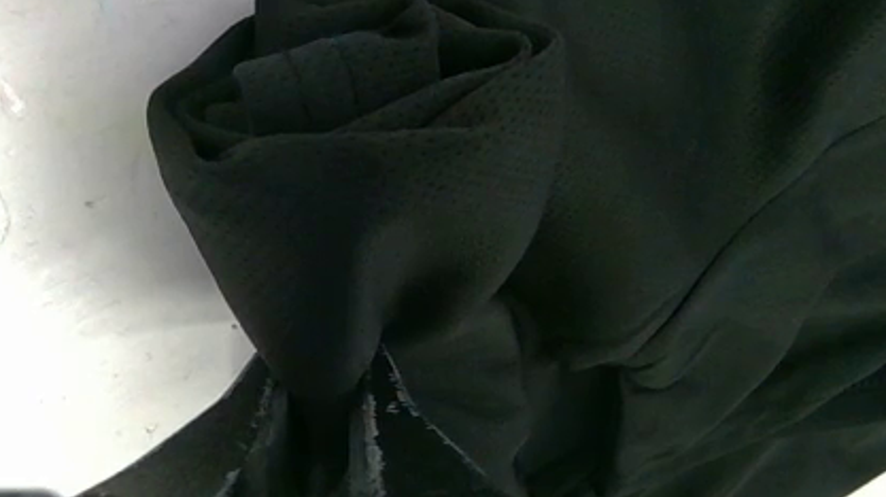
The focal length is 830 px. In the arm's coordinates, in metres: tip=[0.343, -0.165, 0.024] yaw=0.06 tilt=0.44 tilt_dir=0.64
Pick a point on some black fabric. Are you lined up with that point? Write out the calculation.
Black fabric: at (672, 187)
Going straight down, the gripper lands at: (331, 354)
Error right in the image ≈ 0.077 m
Error up in the image ≈ 0.014 m
Image right, in the arm's axes = (cos(yaw), sin(yaw)) = (cos(0.06), sin(0.06)) = (0.998, 0.060)
Image up, in the arm's axes = (-sin(yaw), cos(yaw)) = (-0.060, 0.998)
Move = error right × image right + error up × image up = 0.077 × (0.998, 0.060) + 0.014 × (-0.060, 0.998) = (0.076, 0.019) m
Target = tip + move = (0.343, -0.165) + (0.076, 0.019) = (0.419, -0.146) m
Distance to move = √(0.076² + 0.019²) = 0.078 m
Lined up (within 0.02 m)? 0.078 ≥ 0.02, so no
